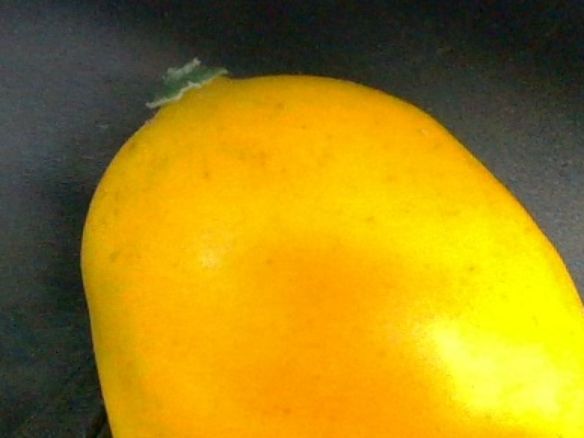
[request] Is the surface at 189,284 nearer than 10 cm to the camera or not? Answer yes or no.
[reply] yes
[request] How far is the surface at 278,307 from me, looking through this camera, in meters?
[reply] Roughly 0.064 m.
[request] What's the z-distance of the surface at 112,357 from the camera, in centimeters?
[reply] Close to 7.1 cm.
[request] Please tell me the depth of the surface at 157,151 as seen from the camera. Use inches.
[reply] Estimated at 2.7 in.
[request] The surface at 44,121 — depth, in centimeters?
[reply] Roughly 11.0 cm from the viewpoint.
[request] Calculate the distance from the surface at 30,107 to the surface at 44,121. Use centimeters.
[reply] It comes to 0.3 cm.
